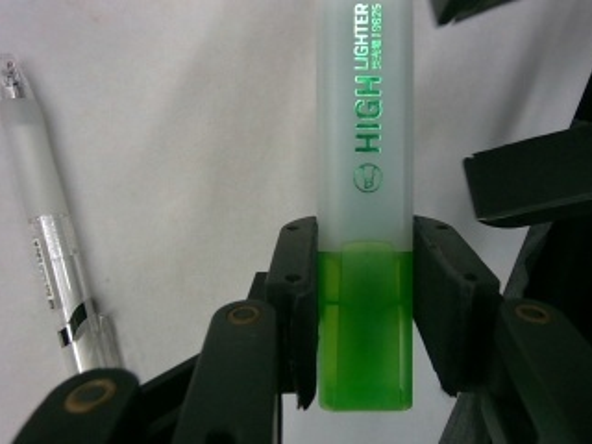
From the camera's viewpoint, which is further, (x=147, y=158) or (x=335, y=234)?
(x=147, y=158)

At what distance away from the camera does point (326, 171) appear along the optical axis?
84 millimetres

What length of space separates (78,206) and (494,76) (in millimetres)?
169

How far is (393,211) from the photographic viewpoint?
0.270 ft

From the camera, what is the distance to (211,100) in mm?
151

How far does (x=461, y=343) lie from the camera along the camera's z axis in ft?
0.222

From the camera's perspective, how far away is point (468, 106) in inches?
6.32

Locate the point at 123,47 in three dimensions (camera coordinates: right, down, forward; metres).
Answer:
(-0.061, -0.062, 0.148)

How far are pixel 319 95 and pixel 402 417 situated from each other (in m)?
0.132

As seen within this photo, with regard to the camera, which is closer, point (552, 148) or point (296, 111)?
point (552, 148)

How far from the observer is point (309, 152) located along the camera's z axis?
0.505ft

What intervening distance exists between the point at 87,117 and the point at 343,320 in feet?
0.389

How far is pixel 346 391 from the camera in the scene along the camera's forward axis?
0.271ft

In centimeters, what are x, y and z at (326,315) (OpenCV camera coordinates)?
(0.7, 2.0, 8.5)

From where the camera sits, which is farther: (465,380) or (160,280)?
(160,280)

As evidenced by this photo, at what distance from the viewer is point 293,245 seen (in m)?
0.084

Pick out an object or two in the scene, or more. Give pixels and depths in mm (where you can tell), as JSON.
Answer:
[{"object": "highlighter", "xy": [365, 185], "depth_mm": 83}, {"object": "clear pen", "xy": [50, 230]}]

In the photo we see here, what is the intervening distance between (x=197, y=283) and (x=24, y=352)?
0.198 ft
